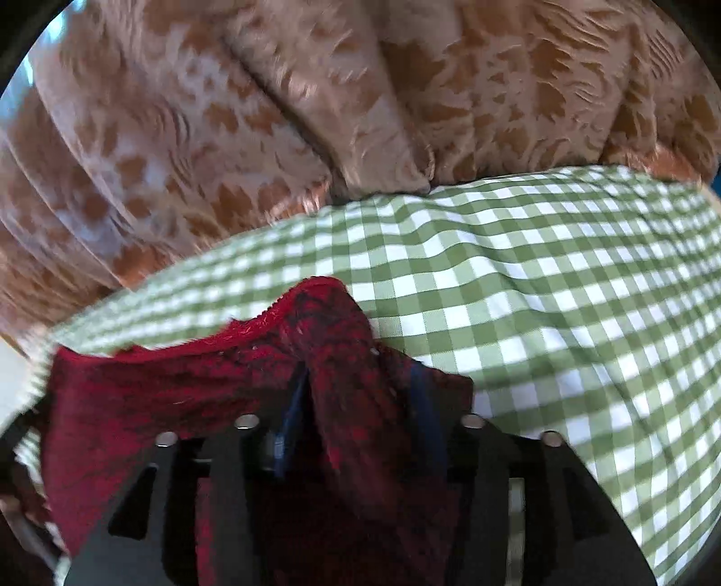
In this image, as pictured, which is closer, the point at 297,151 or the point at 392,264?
the point at 392,264

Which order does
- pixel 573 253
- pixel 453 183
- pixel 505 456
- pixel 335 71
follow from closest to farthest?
pixel 505 456
pixel 335 71
pixel 573 253
pixel 453 183

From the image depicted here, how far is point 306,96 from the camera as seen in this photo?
0.565ft

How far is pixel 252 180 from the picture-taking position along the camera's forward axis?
0.274m

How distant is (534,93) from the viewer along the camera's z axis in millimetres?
181

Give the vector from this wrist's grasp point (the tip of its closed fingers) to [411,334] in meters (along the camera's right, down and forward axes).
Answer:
(0.031, -0.015, 0.045)

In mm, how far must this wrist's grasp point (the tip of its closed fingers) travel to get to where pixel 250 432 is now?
69

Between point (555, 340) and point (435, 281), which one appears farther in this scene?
point (435, 281)

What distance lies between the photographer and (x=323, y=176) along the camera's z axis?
0.266 metres

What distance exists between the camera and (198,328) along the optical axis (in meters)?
0.220

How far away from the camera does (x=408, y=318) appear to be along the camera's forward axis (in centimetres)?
18.0

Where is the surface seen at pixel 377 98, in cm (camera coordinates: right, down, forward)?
(1.0, -13.1, 14.5)

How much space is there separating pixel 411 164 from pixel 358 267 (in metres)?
0.095

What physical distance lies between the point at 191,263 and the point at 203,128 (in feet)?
0.523

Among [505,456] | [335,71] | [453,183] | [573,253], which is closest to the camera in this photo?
[505,456]

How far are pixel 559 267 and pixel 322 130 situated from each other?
0.717ft

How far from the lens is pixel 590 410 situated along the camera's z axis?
109mm

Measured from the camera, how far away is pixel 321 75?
139 millimetres

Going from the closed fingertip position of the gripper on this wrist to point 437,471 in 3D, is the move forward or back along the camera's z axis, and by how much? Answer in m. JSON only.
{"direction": "back", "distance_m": 0.065}

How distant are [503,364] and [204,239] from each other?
36.1 centimetres

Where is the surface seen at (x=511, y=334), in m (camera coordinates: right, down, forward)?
(0.091, 0.020, 0.151)

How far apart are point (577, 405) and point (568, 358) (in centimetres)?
2.9

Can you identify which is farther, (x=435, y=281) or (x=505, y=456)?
(x=435, y=281)

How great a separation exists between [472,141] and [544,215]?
9.3cm

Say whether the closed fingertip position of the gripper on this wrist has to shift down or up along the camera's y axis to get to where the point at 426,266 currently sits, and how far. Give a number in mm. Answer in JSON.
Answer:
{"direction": "up", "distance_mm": 61}

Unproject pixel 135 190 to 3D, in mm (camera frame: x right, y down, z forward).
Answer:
(-256, -126, 219)

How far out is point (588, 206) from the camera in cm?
18.6
